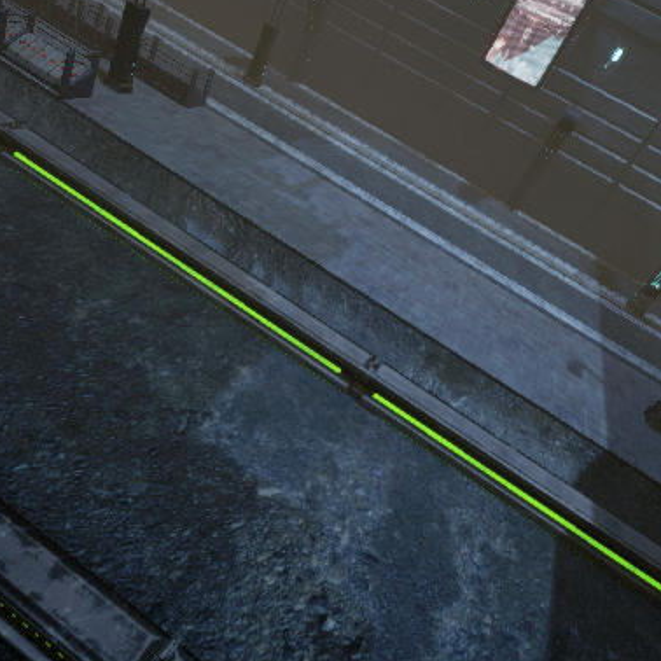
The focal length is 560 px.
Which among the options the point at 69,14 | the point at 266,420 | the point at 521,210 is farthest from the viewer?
the point at 521,210

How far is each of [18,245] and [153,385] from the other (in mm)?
4206

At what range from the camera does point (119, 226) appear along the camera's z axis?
1257 centimetres

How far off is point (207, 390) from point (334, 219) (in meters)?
7.12

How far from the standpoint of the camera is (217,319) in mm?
11859

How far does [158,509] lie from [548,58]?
74.4 feet

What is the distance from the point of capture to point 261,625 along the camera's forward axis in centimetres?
762

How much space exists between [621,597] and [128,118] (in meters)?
15.9

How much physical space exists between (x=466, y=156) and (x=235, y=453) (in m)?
19.9

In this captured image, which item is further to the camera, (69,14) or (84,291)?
(69,14)

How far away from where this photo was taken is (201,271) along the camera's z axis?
12.3 metres

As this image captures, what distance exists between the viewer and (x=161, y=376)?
10050 mm

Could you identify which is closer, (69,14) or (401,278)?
(401,278)

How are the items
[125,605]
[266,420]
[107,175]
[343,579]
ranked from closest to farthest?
1. [125,605]
2. [343,579]
3. [266,420]
4. [107,175]

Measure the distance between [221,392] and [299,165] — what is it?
9.80 m

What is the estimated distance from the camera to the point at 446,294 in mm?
14737

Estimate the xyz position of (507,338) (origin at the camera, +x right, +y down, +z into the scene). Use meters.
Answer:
(4.56, 0.14, 14.24)

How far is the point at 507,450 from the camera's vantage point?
11264 millimetres

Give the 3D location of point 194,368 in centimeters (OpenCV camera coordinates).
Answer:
(-247, 63, 1053)

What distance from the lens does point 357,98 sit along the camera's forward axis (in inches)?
1019

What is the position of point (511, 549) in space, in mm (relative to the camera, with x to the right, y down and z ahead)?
(3247, 3852, 10338)

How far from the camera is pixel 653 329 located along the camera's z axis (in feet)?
64.1

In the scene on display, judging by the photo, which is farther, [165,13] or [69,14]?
[165,13]
